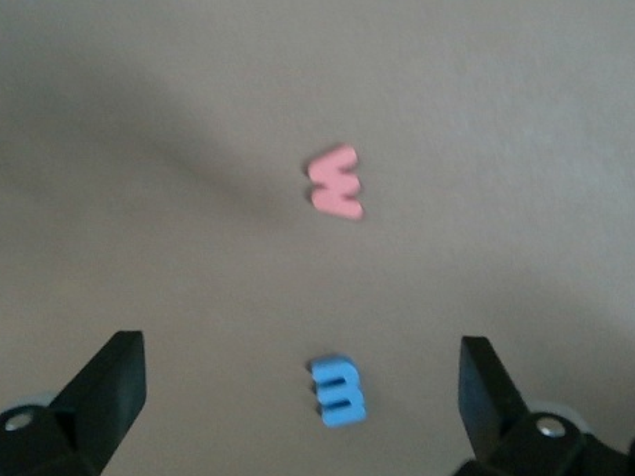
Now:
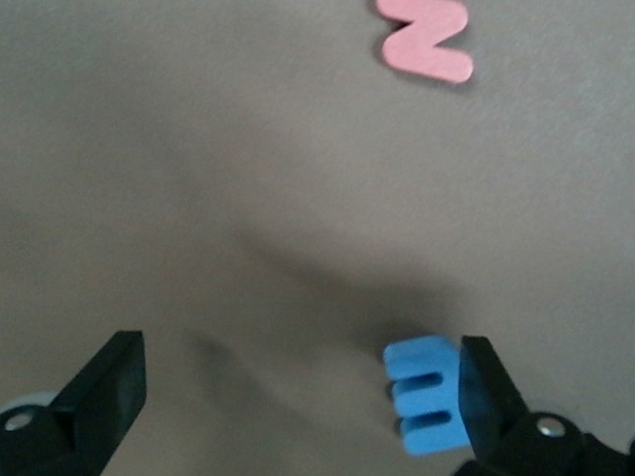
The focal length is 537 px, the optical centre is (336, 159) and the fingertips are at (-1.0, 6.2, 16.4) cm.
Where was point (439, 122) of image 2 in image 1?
[345, 237]
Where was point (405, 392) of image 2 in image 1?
[324, 389]
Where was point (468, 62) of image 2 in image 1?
[361, 207]
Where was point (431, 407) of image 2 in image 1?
[340, 398]
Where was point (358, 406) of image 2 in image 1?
[295, 397]
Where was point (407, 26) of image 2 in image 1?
[325, 188]
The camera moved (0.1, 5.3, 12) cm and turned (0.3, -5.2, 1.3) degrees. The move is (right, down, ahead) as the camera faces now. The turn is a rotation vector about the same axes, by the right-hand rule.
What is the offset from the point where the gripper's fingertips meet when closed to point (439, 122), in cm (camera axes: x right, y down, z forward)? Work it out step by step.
In image 1: (345, 237)
Lens distortion: small
Corrected for the turn = (345, 237) rotated by (-0.3, 5.2, -1.3) degrees = (396, 240)
Parallax in y = 240 - 122 = 118 px
Pixels from centre = 240 - 159 = 81 px
Depth = (focal length × move down - pixels from centre × move ahead) / parallax = (537 × 5.3 - 81 × 12) / 118 = (2846.1 - 972) / 118 = 1874.1 / 118 = 15.9 cm
Right of the camera = (x - centre x) × depth / focal length = (439 - 336) × 15.9 / 537 = 3.0 cm
Down from the camera = (y - centre y) × depth / focal length = (122 - 159) × 15.9 / 537 = -1.1 cm
From the fingertips = (right, down, depth) - fingertips = (3.0, -1.1, 15.9) - (-1.0, 6.2, 16.4) = (4.0, -7.3, -0.5) cm
Would closing now pinch that exact spot? no
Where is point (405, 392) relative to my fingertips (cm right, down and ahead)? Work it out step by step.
In image 1: (324, 389)
Lens distortion: small
Corrected for the turn = (324, 389) rotated by (-0.3, 5.2, -1.3) degrees = (378, 393)
Parallax in x = 378 - 405 = -27 px
Pixels from centre = 378 - 336 = 42 px
Depth = (focal length × move right - pixels from centre × move ahead) / parallax = (537 × 0.1 - 42 × 12) / (-27) = (53.7 - 504) / (-27) = -450.3 / (-27) = 16.7 cm
Right of the camera = (x - centre x) × depth / focal length = (405 - 336) × 16.7 / 537 = 2.1 cm
Down from the camera = (y - centre y) × depth / focal length = (392 - 159) × 16.7 / 537 = 7.2 cm
From the fingertips = (right, down, depth) - fingertips = (2.1, 7.2, 16.7) - (-1.0, 6.2, 16.4) = (3.1, 1.0, 0.3) cm
Would closing now pinch that exact spot? maybe
